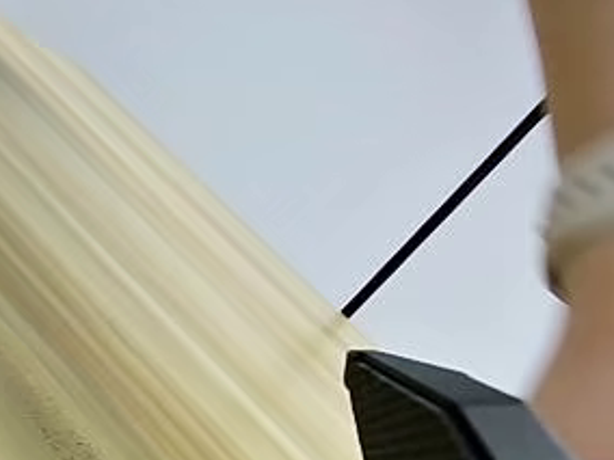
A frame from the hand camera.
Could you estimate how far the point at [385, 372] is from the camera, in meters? 0.089m
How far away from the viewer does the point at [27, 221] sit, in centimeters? 32.5cm
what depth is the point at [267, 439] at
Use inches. 12.7in
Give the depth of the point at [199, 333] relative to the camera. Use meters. 0.379m
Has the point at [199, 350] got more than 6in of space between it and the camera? Yes
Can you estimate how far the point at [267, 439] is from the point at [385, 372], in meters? 0.252m
